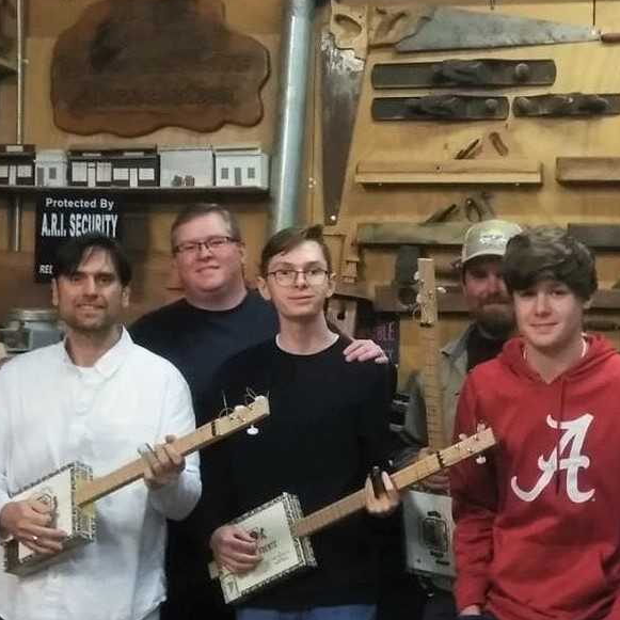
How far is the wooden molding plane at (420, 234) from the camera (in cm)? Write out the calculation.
Edges: (355, 235), (465, 234)
Real span: about 39.0 cm
Span in the image = sqrt((465 - 355)^2 + (235 - 234)^2) = 110 px
Focal length: about 1230 px
Depth = focal length * real span / span in the image = 1230 * 39.0 / 110 = 436.1 cm
